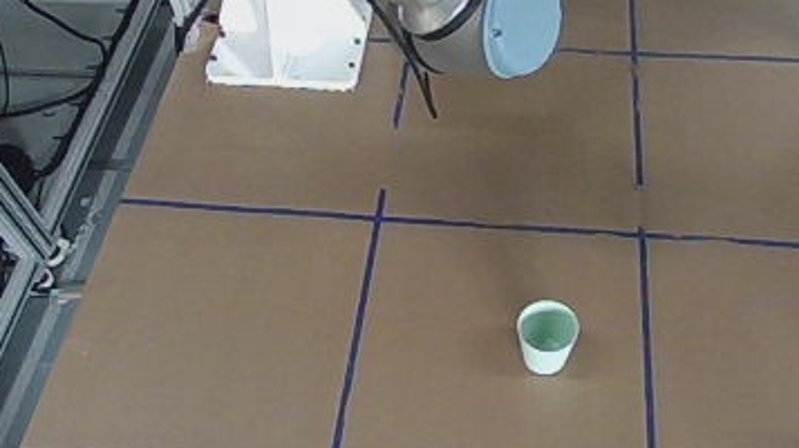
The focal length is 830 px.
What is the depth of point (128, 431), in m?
1.06
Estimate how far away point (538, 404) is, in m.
1.08
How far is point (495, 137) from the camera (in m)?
1.35
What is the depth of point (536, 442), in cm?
105.4
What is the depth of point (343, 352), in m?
1.12
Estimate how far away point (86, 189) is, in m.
2.34
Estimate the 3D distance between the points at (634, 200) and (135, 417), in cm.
77.0
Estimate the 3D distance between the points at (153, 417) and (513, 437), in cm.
46.7
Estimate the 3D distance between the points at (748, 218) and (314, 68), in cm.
76.3
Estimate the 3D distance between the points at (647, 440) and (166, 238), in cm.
75.1
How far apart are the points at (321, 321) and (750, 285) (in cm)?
61.3
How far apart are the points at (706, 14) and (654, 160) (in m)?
0.38
